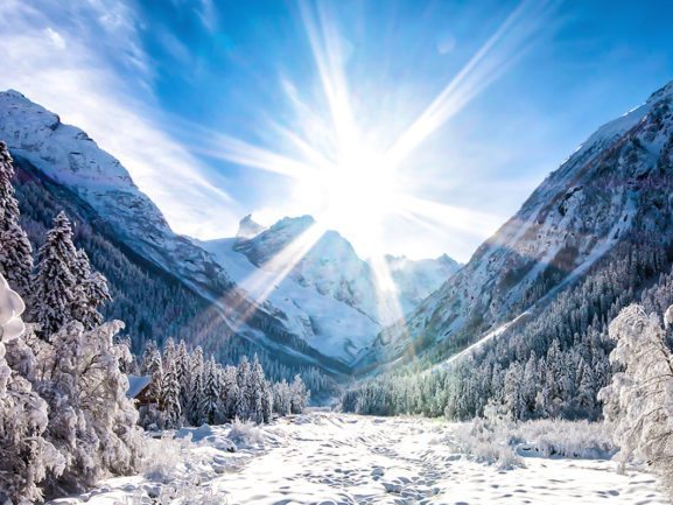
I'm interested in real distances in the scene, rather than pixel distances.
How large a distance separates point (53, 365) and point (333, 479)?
34.2 feet

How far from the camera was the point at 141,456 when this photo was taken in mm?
17253

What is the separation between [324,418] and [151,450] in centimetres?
5257

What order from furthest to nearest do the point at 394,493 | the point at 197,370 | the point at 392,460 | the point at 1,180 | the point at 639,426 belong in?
1. the point at 197,370
2. the point at 392,460
3. the point at 1,180
4. the point at 394,493
5. the point at 639,426

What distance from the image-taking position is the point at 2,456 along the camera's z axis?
1067cm

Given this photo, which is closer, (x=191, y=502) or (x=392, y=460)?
(x=191, y=502)

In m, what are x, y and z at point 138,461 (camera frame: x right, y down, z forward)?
(-7.30, 7.70, 16.80)

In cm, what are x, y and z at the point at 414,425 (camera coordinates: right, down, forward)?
(1061, 2339, 6107)

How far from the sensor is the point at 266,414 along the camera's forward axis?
203ft

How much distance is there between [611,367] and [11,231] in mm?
72031

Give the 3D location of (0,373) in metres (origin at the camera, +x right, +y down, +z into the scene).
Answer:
(-6.89, 2.49, 9.41)

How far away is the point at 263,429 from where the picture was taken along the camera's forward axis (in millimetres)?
32687

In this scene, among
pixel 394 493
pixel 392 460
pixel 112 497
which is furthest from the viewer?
pixel 392 460

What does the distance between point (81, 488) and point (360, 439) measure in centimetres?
2623

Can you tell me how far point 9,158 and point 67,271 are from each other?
23.5ft

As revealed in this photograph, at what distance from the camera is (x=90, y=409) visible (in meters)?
15.7

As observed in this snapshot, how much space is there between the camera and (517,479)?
1542cm

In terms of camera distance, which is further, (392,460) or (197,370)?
(197,370)

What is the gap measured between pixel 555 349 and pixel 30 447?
81.8 metres

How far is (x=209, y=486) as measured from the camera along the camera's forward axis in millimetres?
14563

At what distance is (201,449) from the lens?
21.2 meters

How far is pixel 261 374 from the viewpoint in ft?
214

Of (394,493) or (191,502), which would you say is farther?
(394,493)
